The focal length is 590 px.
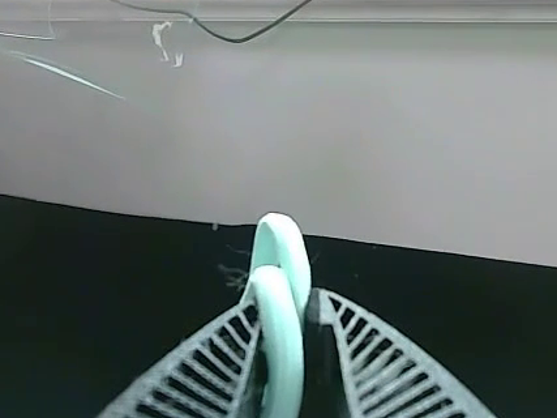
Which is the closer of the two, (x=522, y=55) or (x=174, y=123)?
(x=522, y=55)

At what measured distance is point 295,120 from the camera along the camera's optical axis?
20.40 inches

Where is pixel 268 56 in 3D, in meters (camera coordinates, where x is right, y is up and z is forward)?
(-0.008, 0.121, 0.474)

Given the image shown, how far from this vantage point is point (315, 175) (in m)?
0.561

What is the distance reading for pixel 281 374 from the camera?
12.1 centimetres

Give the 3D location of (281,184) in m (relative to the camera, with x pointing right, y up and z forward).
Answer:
(0.003, 0.024, 0.589)

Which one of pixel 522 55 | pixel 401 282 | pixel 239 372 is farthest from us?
pixel 401 282

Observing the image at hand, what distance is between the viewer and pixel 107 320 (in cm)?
61.9

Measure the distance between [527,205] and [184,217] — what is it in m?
0.383

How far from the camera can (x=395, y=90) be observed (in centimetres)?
44.4

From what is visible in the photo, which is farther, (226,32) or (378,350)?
(226,32)

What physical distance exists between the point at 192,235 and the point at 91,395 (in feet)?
0.685

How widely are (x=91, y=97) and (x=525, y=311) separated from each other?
0.459 m

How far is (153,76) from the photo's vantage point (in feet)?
1.799

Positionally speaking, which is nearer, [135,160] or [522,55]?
[522,55]

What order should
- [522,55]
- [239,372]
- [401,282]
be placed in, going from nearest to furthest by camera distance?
[239,372] < [522,55] < [401,282]

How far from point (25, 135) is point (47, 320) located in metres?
0.215

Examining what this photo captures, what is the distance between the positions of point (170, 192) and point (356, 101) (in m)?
0.281

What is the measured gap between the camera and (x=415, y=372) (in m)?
0.102

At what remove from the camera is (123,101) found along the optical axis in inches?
23.33

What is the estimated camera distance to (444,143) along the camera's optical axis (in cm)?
46.0

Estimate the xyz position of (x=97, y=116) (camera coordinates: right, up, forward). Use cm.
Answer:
(-18.6, 9.5, 62.8)

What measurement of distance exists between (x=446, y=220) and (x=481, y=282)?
6.7 cm
